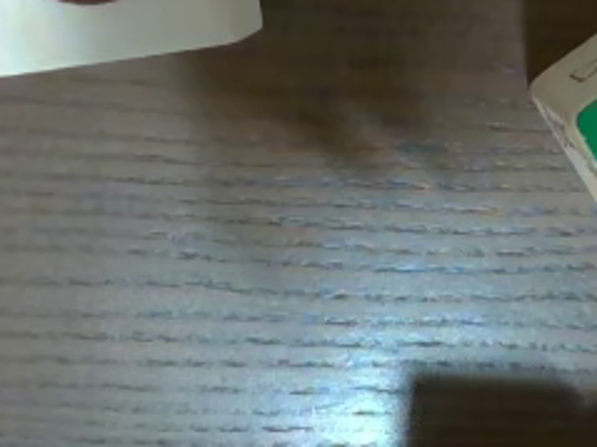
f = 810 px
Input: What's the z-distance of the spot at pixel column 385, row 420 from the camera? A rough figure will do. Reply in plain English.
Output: In this image, the depth of the spot at pixel column 385, row 420 is roughly 15 cm.
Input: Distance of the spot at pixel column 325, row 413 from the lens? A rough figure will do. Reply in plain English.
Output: As far as I can tell, the spot at pixel column 325, row 413 is 15 cm from the camera.
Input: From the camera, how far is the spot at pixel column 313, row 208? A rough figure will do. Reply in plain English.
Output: The camera depth at the spot at pixel column 313, row 208 is 14 cm.
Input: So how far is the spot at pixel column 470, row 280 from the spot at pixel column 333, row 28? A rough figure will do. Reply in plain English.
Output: The actual distance between the spot at pixel column 470, row 280 and the spot at pixel column 333, row 28 is close to 5 cm.
